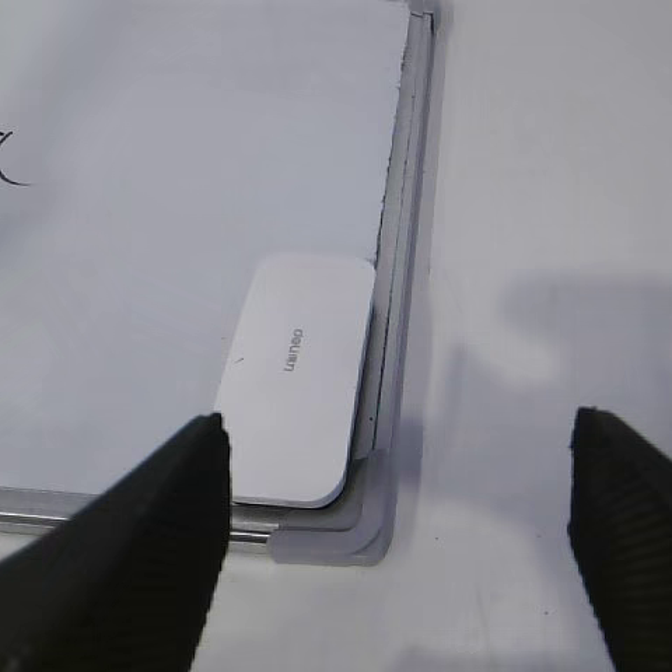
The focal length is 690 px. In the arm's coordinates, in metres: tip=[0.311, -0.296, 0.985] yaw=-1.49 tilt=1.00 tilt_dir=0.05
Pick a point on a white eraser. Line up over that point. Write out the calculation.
White eraser: pixel (286, 398)
Spot straight below the gripper: (361, 624)
Error right in the picture ~ -0.036 m
Error up in the picture ~ 0.085 m
Picture right, in the arm's axes = (cos(yaw), sin(yaw)) = (cos(-1.49), sin(-1.49)) = (0.081, -0.997)
Picture up, in the arm's axes = (-sin(yaw), cos(yaw)) = (0.997, 0.081)
Move = error right * picture right + error up * picture up = -0.036 * (0.081, -0.997) + 0.085 * (0.997, 0.081) = (0.082, 0.043) m
New position = tip + move = (0.311, -0.296) + (0.082, 0.043) = (0.393, -0.253) m
Length of the move = sqrt(0.082**2 + 0.043**2) = 0.093 m
Lined up to begin with (within 0.02 m)? 0.093 >= 0.02, so no
